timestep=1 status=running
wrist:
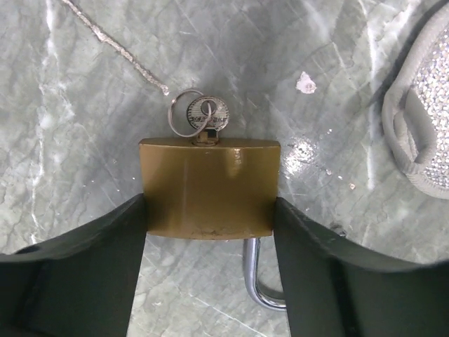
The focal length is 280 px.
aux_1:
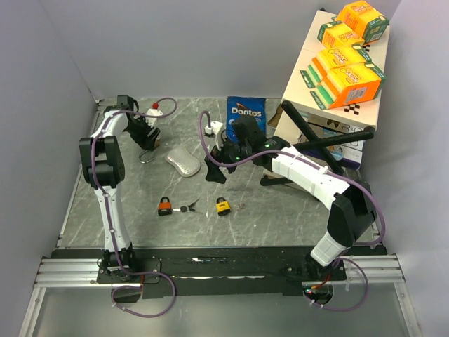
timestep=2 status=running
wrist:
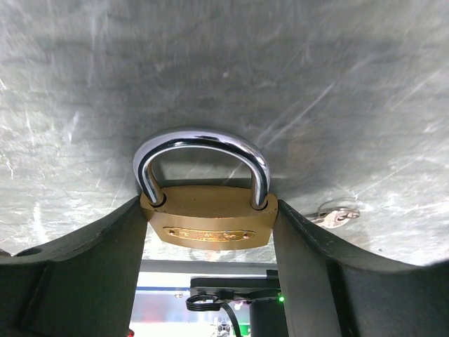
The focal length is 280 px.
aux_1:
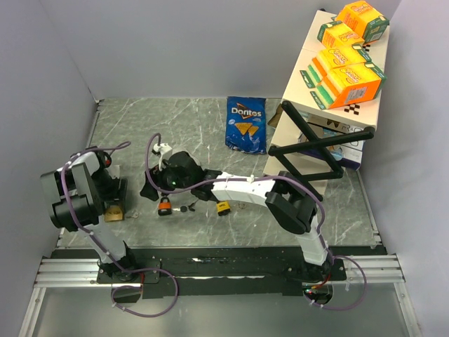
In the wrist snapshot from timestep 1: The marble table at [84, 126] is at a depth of 13.9 cm.
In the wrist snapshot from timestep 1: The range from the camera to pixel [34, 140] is 14.2 cm.
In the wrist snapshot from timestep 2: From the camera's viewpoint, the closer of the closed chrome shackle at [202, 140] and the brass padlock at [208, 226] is the closed chrome shackle.
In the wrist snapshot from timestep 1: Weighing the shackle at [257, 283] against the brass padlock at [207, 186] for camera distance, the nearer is the brass padlock.
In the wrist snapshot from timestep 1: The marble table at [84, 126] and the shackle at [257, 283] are 13.6 cm apart.
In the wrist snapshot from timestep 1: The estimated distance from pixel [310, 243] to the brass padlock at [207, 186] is 5.9 cm.
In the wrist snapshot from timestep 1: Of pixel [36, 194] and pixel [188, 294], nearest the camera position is pixel [36, 194].
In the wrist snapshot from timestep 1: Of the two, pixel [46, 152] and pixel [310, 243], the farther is pixel [46, 152].
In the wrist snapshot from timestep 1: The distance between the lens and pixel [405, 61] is 11.9 cm.
